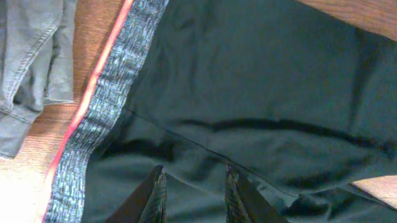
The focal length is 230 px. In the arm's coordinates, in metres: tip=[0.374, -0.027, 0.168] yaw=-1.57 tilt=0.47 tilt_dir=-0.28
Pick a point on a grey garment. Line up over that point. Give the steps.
Grey garment: pixel (18, 52)
Going straight down, the gripper lands at: (175, 122)
Gap right in the image ≈ -0.141 m
Gap up in the image ≈ 0.069 m
Image right, in the arm's axes = (cos(yaw), sin(yaw)) = (cos(-1.57), sin(-1.57)) = (0.001, -1.000)
Image up, in the arm's axes = (-sin(yaw), cos(yaw)) = (1.000, 0.001)
Move = gap right · image right + gap up · image up = -0.141 · (0.001, -1.000) + 0.069 · (1.000, 0.001) = (0.069, 0.141) m
Goal = tip + move = (0.374, -0.027) + (0.069, 0.141) = (0.443, 0.114) m
Length of the move = √(0.069² + 0.141²) = 0.157 m
Lined up before moving (within 0.02 m)? 0.157 ≥ 0.02, so no
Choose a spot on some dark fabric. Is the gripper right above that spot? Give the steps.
Dark fabric: pixel (268, 73)
Going straight down, the gripper lands at: (175, 122)
Gap right in the image ≈ 0.115 m
Gap up in the image ≈ 0.060 m
Image right, in the arm's axes = (cos(yaw), sin(yaw)) = (cos(-1.57), sin(-1.57)) = (0.001, -1.000)
Image up, in the arm's axes = (-sin(yaw), cos(yaw)) = (1.000, 0.001)
Move = gap right · image right + gap up · image up = 0.115 · (0.001, -1.000) + 0.060 · (1.000, 0.001) = (0.060, -0.115) m
Goal = tip + move = (0.374, -0.027) + (0.060, -0.115) = (0.434, -0.142) m
Length of the move = √(0.060² + (-0.115)²) = 0.130 m
Lined up (within 0.02 m)? 0.130 ≥ 0.02, so no
